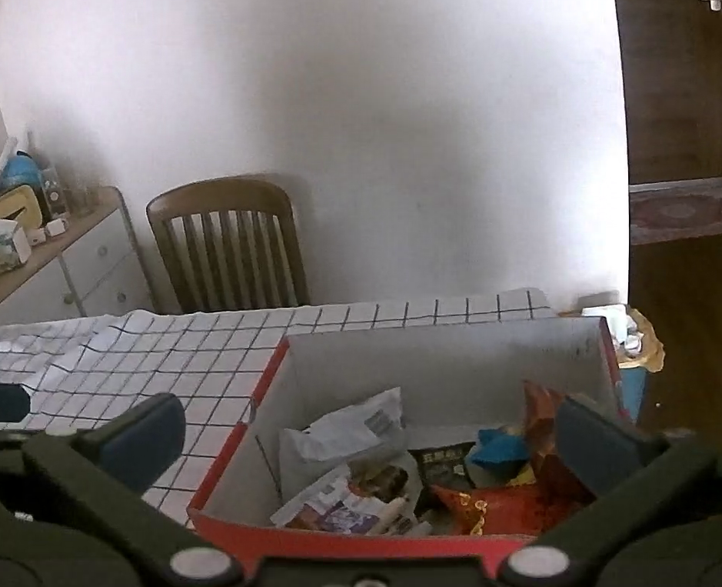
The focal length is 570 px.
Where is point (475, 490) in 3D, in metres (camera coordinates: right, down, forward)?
(0.077, 0.134, 0.369)

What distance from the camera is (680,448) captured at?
0.081 metres

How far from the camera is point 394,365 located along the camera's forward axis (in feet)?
1.645

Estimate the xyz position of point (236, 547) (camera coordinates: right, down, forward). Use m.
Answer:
(-0.079, 0.161, 0.332)

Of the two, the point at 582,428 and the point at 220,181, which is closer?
the point at 582,428

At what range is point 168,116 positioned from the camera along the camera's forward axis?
4.394 feet

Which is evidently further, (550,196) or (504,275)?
(504,275)

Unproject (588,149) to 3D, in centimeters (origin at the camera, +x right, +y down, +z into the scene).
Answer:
(52.6, -33.0, 122.2)

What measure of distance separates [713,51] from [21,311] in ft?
10.209

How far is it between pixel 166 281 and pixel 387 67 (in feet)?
2.775

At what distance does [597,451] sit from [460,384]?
0.398 meters

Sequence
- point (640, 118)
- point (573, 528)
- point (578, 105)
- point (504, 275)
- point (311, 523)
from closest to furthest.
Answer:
point (573, 528)
point (311, 523)
point (578, 105)
point (504, 275)
point (640, 118)

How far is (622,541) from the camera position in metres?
0.062

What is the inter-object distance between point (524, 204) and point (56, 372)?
1058 mm

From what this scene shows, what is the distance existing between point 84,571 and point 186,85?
140.9 cm

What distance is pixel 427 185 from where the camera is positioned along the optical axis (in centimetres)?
132.8

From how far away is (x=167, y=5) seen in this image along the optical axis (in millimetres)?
1197

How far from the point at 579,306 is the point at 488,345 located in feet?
3.456

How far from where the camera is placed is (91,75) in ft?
4.293

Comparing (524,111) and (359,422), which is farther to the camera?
(524,111)

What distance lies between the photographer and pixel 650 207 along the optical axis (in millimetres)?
2538

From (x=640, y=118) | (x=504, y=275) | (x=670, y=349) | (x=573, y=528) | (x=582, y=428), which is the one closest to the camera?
(x=573, y=528)

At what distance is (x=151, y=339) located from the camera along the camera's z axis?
30.59 inches
